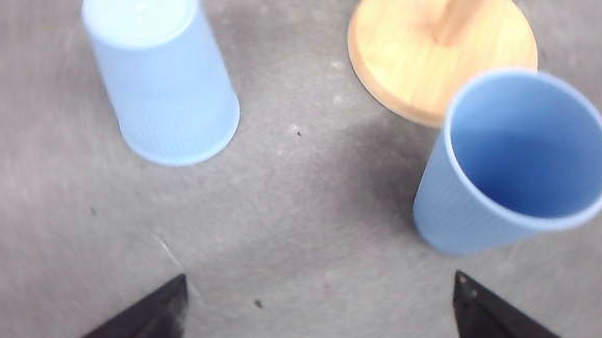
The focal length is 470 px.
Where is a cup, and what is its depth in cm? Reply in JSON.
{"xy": [522, 164], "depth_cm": 29.6}
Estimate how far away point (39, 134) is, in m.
0.331
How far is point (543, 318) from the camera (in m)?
0.305
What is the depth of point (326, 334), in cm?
29.0
